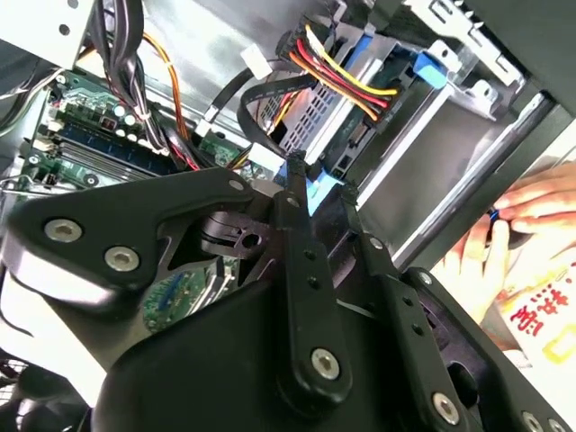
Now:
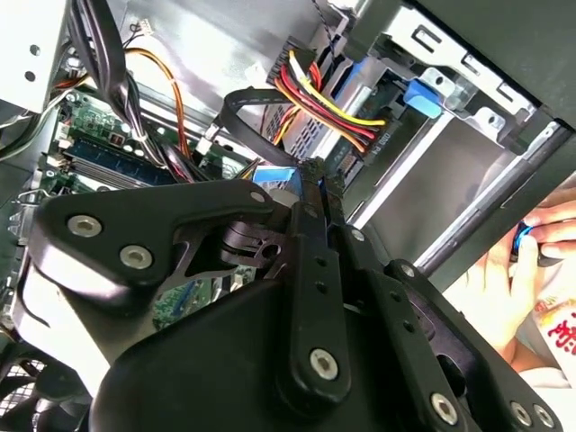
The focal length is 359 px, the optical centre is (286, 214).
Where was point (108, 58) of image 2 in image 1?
[128, 24]
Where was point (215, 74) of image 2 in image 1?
[208, 60]
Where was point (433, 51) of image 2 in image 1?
[445, 22]
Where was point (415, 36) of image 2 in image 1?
[431, 7]
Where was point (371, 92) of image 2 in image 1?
[381, 65]
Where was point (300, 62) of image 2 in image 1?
[316, 35]
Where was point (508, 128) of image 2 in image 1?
[499, 100]
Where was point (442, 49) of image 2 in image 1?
[452, 21]
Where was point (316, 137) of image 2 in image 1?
[324, 111]
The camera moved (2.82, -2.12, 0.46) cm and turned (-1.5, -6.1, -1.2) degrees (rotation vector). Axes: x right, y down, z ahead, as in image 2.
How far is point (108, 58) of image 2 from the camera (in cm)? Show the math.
Match in image 1: (128, 24)
Lens distortion: small
Without the rotation = (128, 24) rotated by (1.5, 6.1, 1.2) degrees = (174, 17)
Disparity in x = 174 - 108 = 66 px
Pixels from centre = 174 - 286 = -112 px
Depth = (focal length × move right - pixels from centre × move ahead) / disparity = (359 × 2.82 - (-112) × 0.46) / 66 = (1012.38 - (-51.52)) / 66 = 1063.9 / 66 = 16.1 cm
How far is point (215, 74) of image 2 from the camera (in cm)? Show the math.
Match in image 1: (208, 60)
Lens distortion: small
Without the rotation = (208, 60) rotated by (1.5, 6.1, 1.2) degrees = (250, 50)
Disparity in x = 250 - 215 = 35 px
Pixels from centre = 250 - 286 = -36 px
Depth = (focal length × move right - pixels from centre × move ahead) / disparity = (359 × 2.82 - (-36) × 0.46) / 35 = (1012.38 - (-16.56)) / 35 = 1028.94 / 35 = 29.4 cm
